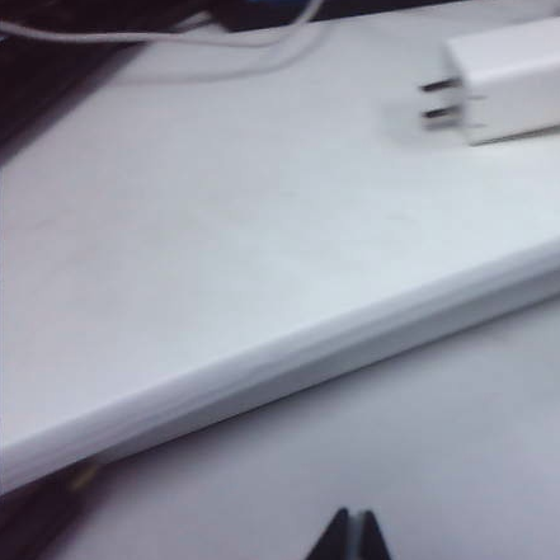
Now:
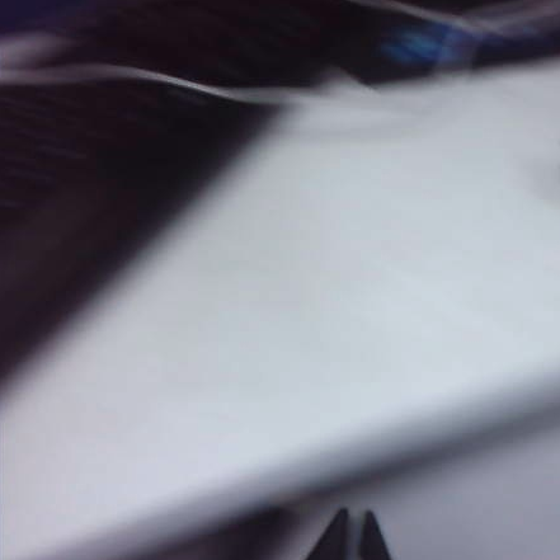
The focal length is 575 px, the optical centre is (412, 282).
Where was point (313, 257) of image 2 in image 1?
[135, 213]
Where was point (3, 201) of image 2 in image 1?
out of view
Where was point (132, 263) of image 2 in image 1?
out of view
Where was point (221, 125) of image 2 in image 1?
[36, 70]
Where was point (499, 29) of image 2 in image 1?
out of view
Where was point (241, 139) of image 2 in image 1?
[62, 85]
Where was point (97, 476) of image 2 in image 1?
out of view
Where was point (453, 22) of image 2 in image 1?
out of view
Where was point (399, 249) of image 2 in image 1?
[233, 201]
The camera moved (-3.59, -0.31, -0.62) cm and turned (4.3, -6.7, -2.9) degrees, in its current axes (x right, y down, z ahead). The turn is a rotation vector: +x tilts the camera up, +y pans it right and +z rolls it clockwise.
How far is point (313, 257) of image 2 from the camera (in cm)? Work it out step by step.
In image 1: (135, 213)
Lens distortion: small
Without the rotation = (135, 213) rotated by (-4.3, 6.7, 2.9) degrees = (218, 247)
Parallax in x = 218 − 313 = -95 px
Pixels from centre = 218 − 412 = -194 px
Depth = (focal length × move right − pixels from centre × move ahead) / parallax = (575 × (-3.59) − (-194) × (-0.62)) / (-95) = (-2064.25 − 120.28) / (-95) = -2184.53 / (-95) = 23.0 cm
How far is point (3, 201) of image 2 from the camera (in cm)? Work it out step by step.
In image 1: out of view, so can't triangulate
Estimated depth ≈ 22.3 cm
